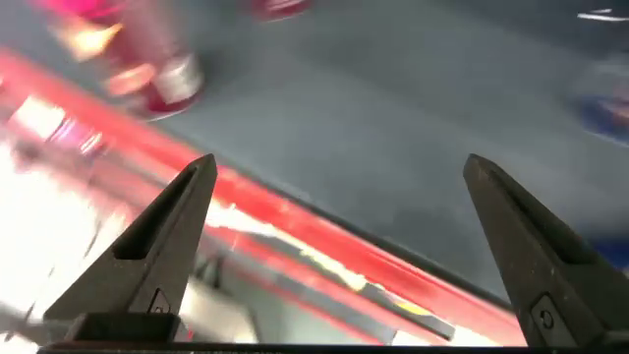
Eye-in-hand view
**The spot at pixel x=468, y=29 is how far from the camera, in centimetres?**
37.3 cm

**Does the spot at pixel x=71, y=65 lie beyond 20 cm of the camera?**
yes

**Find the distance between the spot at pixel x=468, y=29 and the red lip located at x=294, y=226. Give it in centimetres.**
30.4 cm

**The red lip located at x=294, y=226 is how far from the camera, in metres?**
0.271 m

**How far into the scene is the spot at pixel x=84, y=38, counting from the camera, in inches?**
8.1 in

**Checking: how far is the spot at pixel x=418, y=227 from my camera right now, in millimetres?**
267 mm

